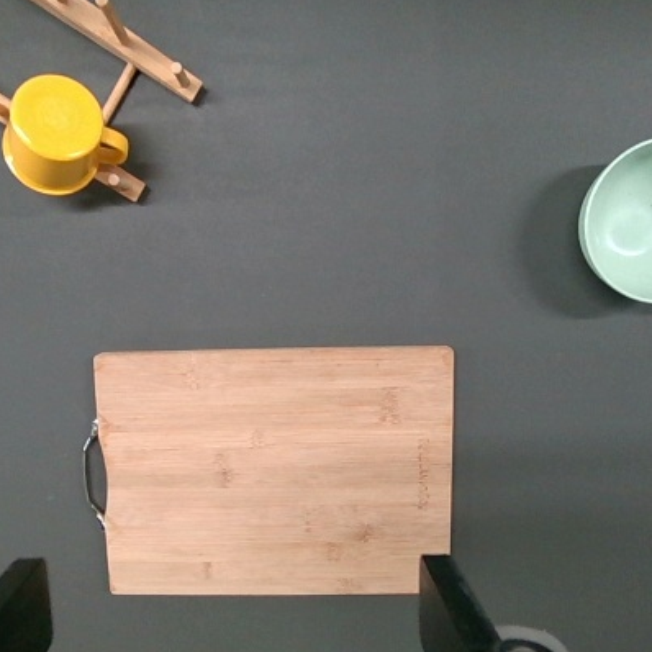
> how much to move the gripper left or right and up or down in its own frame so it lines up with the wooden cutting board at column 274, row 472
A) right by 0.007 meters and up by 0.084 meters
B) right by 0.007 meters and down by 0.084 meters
B
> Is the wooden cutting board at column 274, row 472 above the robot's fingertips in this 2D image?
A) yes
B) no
A
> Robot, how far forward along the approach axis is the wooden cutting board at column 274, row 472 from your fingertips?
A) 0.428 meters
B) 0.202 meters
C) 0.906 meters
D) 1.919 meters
A
